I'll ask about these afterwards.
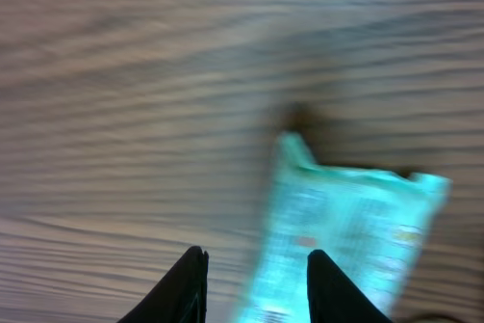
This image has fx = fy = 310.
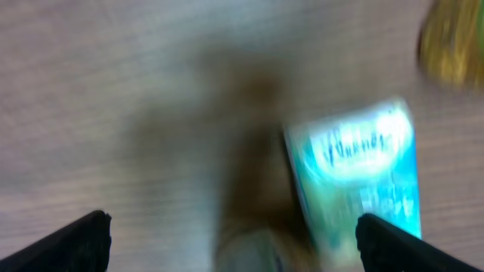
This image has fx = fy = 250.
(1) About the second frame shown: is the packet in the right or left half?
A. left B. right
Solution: B.
